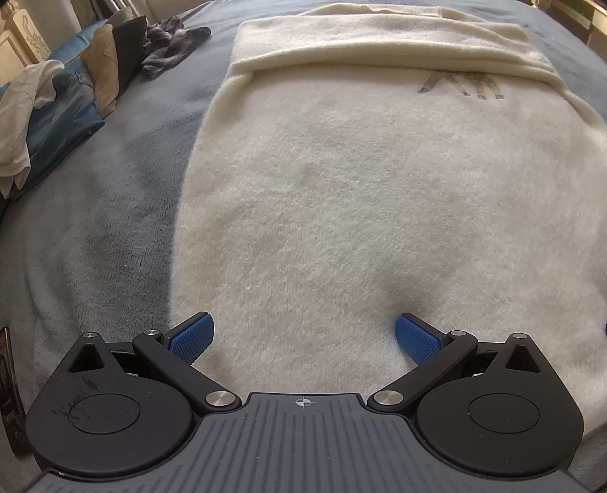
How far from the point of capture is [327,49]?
238mm

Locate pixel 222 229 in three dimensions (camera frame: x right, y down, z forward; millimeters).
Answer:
(-56, -14, 186)

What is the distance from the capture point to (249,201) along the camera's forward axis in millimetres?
191

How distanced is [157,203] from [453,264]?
225 millimetres

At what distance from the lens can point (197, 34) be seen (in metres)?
0.39

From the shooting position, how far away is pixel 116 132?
0.30m

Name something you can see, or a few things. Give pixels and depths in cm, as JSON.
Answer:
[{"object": "grey-blue blanket", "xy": [95, 247], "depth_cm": 20.9}]

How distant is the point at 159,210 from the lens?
0.689 ft

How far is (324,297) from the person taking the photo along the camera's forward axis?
0.517ft

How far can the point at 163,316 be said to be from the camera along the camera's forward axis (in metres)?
0.17

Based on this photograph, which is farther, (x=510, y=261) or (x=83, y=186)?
(x=83, y=186)

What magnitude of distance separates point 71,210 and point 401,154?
345 millimetres

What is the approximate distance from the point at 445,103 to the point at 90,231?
0.35 meters

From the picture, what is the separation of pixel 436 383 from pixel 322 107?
0.727 ft

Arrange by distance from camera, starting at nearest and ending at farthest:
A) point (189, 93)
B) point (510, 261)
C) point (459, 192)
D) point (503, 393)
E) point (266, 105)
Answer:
point (503, 393)
point (510, 261)
point (459, 192)
point (266, 105)
point (189, 93)

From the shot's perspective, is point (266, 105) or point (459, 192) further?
point (266, 105)

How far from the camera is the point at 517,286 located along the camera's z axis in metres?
0.14

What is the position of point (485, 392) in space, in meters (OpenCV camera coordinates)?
(0.047, 0.037, 0.057)
